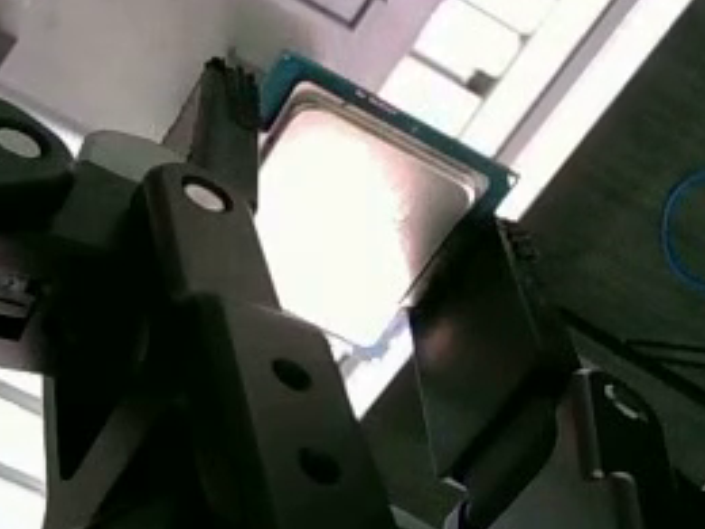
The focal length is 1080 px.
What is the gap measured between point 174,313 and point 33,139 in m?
0.03

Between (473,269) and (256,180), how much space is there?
41 mm

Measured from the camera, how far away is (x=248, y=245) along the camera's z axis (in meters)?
0.11

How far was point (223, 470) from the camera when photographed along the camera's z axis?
0.08 meters

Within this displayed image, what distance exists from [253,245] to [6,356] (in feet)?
0.09

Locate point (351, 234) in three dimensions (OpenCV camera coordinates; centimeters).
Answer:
(0.0, -0.4, 15.3)

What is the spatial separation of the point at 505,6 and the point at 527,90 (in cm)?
3.0

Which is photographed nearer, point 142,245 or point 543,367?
point 142,245

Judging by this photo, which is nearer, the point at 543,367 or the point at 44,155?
the point at 44,155

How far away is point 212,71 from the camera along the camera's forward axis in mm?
150

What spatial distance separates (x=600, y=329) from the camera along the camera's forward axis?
4.735ft

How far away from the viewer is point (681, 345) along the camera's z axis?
4.837 feet

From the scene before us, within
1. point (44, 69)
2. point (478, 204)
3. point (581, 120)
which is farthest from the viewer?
point (581, 120)

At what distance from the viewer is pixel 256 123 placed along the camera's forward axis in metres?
0.14

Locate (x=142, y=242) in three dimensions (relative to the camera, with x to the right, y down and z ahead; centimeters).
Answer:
(-2.1, -0.2, 10.6)

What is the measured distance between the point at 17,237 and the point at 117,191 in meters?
0.02

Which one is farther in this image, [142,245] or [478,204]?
[478,204]

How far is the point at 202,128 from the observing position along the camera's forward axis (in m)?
0.14

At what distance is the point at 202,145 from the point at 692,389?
1343 millimetres

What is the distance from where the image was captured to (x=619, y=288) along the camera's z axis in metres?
1.44

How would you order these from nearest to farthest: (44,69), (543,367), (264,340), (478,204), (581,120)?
(264,340), (543,367), (478,204), (44,69), (581,120)

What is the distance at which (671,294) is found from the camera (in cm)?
144.4

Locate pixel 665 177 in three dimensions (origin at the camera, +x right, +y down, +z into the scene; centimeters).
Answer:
(38.3, -10.7, 135.1)
